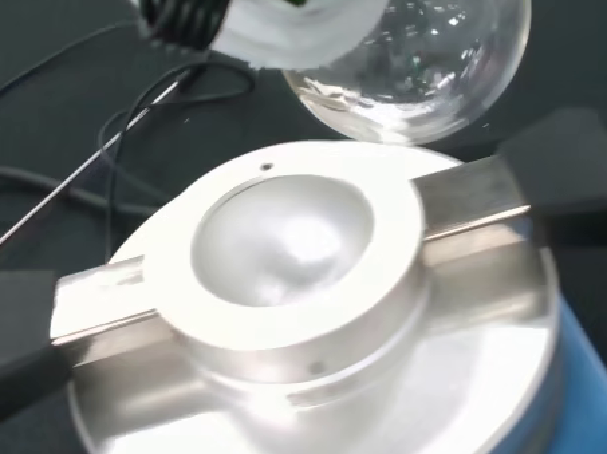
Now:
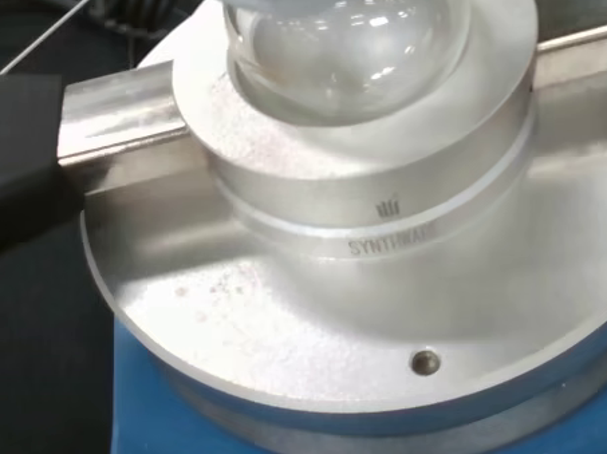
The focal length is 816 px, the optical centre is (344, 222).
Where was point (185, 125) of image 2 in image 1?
[154, 307]
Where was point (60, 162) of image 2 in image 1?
[54, 342]
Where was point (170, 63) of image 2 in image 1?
[142, 257]
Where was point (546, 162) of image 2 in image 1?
[441, 323]
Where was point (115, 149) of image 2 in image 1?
[99, 329]
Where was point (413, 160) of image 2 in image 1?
[332, 330]
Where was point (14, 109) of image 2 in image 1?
[17, 299]
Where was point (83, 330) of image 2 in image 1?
out of view
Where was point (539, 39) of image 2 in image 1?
[425, 231]
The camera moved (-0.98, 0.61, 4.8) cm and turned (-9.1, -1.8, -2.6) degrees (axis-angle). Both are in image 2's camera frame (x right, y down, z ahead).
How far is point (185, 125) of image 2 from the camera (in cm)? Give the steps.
Same point in image 1: (154, 307)
Lens distortion: small
Corrected for the turn = (154, 307) rotated by (9.1, 1.8, 2.6) degrees = (181, 169)
Shift in y = 169 - 125 = 44 px
Pixels from centre = 169 - 222 = -53 px
Depth = (focal length * move down - pixels from centre * move ahead) / shift = (816 * 0.61 - (-53) * 4.8) / 44 = (497.76 - (-254.4)) / 44 = 752.16 / 44 = 17.1 cm
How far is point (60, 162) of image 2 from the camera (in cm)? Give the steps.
Same point in image 1: (54, 342)
Lens distortion: small
Corrected for the turn = (54, 342) rotated by (9.1, 1.8, 2.6) degrees = (83, 199)
Shift in y = 199 - 162 = 37 px
Pixels from centre = 199 - 222 = -23 px
Depth = (focal length * move down - pixels from centre * move ahead) / shift = (816 * 0.61 - (-23) * 4.8) / 37 = (497.76 - (-110.4)) / 37 = 608.16 / 37 = 16.4 cm
